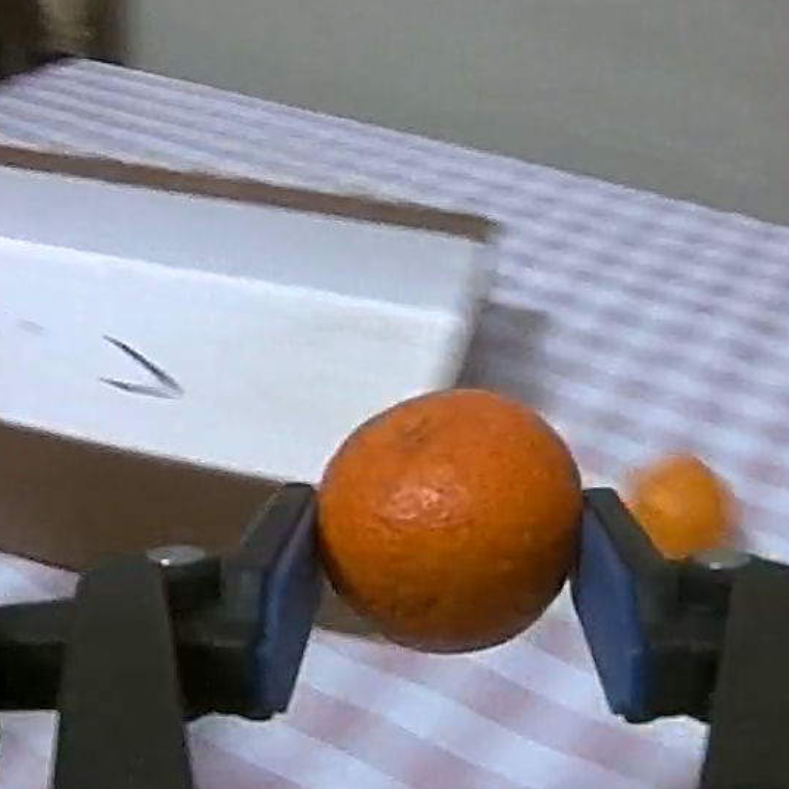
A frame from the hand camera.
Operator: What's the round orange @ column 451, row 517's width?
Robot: Best guess: 3.2 cm.
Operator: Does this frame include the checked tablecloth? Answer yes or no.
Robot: Yes
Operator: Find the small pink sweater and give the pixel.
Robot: I can't find the small pink sweater in this picture.
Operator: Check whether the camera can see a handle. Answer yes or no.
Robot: No
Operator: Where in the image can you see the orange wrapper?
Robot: I'd need a view that shows the orange wrapper, and this one doesn't.
